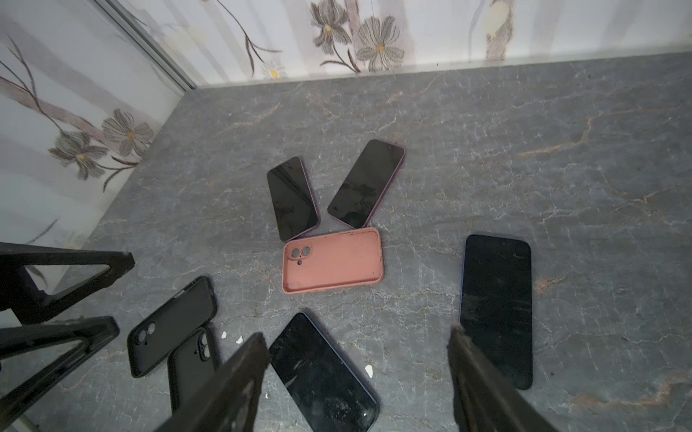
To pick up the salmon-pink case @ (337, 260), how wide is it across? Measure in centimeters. About 7.5 centimeters, judging by the image.
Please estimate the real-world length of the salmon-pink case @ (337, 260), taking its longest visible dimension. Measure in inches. 6.0 inches end to end.
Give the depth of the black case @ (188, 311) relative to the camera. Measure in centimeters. The depth is 39.1 centimeters.
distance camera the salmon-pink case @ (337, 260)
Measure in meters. It's about 0.356 meters away.
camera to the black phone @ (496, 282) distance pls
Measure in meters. Maybe 0.280 meters.
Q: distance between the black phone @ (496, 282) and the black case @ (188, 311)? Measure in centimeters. It's about 44.8 centimeters.
